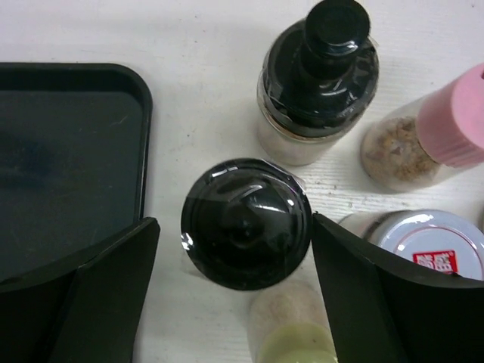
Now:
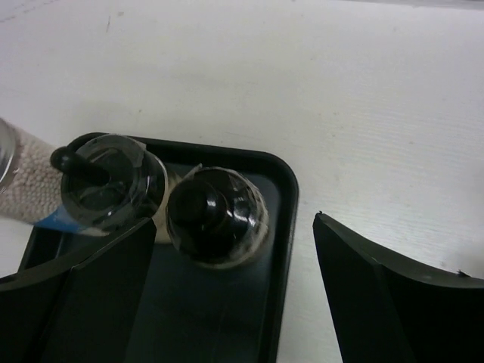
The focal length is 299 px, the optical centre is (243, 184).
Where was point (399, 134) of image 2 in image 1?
[264, 32]
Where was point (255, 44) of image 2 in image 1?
out of view
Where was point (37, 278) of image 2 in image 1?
on the gripper
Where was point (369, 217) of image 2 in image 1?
[234, 123]
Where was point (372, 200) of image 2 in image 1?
[237, 105]
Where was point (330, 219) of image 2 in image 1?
on the gripper
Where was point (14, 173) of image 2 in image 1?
out of view
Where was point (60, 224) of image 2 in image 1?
out of view
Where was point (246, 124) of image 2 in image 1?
[101, 38]
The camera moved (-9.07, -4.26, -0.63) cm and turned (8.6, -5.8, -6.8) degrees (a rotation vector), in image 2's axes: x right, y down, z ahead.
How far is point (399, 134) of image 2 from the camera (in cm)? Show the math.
Same point in image 1: (264, 32)
Lens distortion: small
Corrected for the turn = (264, 32) rotated by (-8.6, 5.8, 6.8) degrees = (307, 88)
Parallax in x = 307 - 399 = -92 px
Pixels from centre = 307 - 243 = 64 px
Depth = (focal length · move right - pixels from centre · move ahead) / parallax = (299 · (-9.07) - 64 · (-0.63)) / (-92) = (-2711.93 - (-40.32)) / (-92) = -2671.61 / (-92) = 29.0 cm
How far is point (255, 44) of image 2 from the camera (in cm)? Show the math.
Same point in image 1: out of view, so can't triangulate
Depth by eye ≈ 33.3 cm
